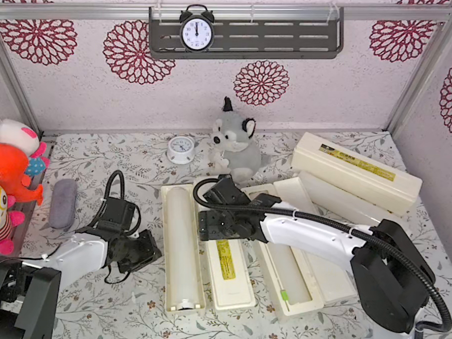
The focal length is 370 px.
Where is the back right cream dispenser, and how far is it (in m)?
(398, 191), 0.987 m
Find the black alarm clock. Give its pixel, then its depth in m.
(197, 31), 0.917 m
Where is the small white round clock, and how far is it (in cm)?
(180, 148), 114.7 cm
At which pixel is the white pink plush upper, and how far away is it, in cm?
(13, 132), 96.0 cm
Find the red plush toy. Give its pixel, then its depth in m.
(7, 166), 0.899 m
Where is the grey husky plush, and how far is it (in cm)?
(233, 136), 97.4 cm
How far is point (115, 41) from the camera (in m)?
1.033
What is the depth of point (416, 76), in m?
1.100
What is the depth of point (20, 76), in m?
1.109
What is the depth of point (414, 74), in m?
1.104
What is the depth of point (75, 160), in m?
1.178
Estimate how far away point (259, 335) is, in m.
0.838
